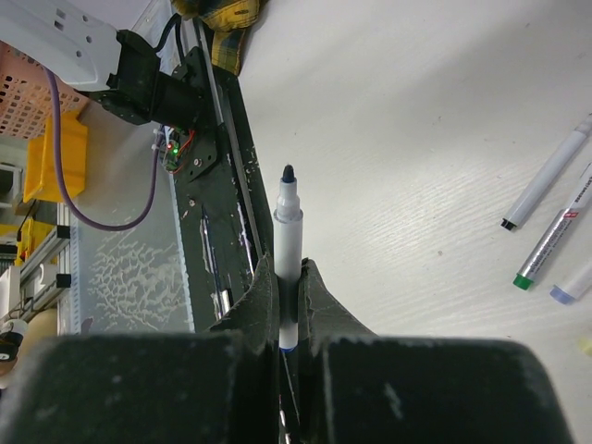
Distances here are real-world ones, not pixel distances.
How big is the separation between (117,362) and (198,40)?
582 mm

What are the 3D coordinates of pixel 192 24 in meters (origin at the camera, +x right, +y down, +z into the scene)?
(-0.156, -0.300, 0.541)

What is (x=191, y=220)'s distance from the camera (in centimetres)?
47.2

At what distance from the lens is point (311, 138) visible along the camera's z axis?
36.5 centimetres

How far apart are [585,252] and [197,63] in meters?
0.49

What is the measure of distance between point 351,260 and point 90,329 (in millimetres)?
542

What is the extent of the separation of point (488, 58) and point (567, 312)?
0.598 ft

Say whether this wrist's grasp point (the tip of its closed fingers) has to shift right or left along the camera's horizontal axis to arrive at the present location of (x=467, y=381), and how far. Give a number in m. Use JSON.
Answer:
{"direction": "right", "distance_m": 0.017}

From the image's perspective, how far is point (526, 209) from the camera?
231mm

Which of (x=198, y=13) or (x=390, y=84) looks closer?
(x=390, y=84)

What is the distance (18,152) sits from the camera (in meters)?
4.22

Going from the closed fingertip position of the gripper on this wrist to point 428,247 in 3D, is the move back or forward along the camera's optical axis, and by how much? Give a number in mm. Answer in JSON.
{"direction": "forward", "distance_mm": 125}

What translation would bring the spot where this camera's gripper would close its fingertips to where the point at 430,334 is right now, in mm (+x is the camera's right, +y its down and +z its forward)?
(101, 65, 115)

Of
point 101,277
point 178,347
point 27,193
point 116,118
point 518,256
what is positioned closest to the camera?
point 178,347

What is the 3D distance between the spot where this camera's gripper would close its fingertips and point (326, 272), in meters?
0.19

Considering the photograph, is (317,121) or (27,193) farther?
(27,193)

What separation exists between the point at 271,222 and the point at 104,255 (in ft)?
1.32

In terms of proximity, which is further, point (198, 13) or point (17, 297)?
point (17, 297)

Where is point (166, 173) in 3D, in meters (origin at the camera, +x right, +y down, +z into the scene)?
(-0.191, -0.074, 0.533)

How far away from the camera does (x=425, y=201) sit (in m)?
0.28

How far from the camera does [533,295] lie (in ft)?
0.74

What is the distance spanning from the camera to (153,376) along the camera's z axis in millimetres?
32

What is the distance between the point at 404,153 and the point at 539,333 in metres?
0.16

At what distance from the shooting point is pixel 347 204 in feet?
1.07

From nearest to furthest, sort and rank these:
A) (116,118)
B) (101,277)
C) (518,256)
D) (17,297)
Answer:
(518,256) → (101,277) → (116,118) → (17,297)

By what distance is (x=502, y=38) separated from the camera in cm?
25.9

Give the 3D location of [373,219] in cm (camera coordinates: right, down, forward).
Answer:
(6.6, -0.3, 30.8)
